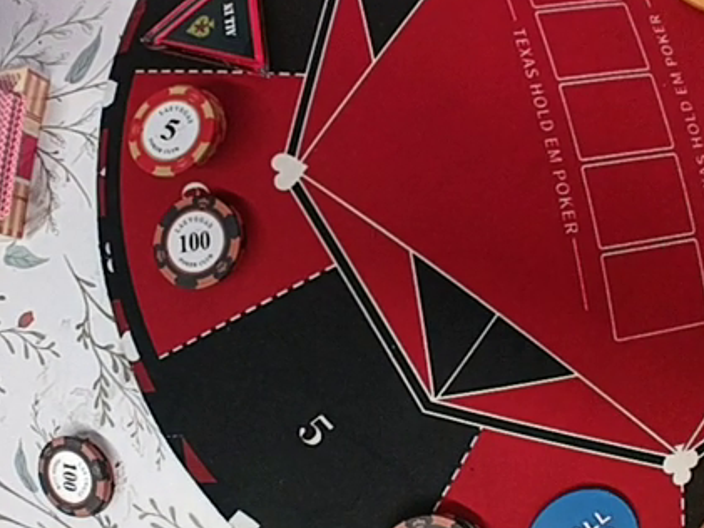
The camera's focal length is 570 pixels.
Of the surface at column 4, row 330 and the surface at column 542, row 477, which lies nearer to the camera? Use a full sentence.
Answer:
Depth-wise, of the surface at column 4, row 330 and the surface at column 542, row 477, the nearer is the surface at column 542, row 477.
